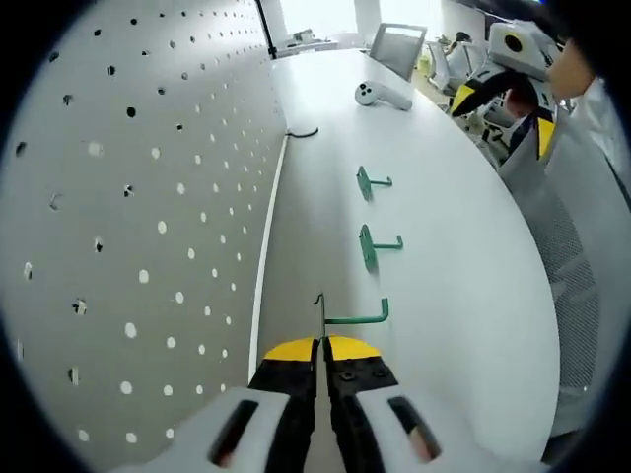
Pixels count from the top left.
### When you look at this picture and think about how far things are from the camera, which would you say is nearer, point column 409, row 253 or the pegboard located at column 147, row 197?
the pegboard located at column 147, row 197

### Tell me how far into the scene point column 439, row 142 sits, measured from the camera. Use centimetres.
about 28.7 cm

### What depth would a depth sensor at the camera report for point column 368, row 234? Use centimetres.
about 18.9 cm

### Work out how far point column 353, row 182 is from the camera's viewpoint. Use centimetres.
about 25.4 cm

### Determine the distance from the pegboard located at column 147, row 197 to point column 465, row 187. Use centimetres.
about 32.7 cm

### Depth estimate for point column 465, row 187, please. Use centimetres.
about 22.8 cm

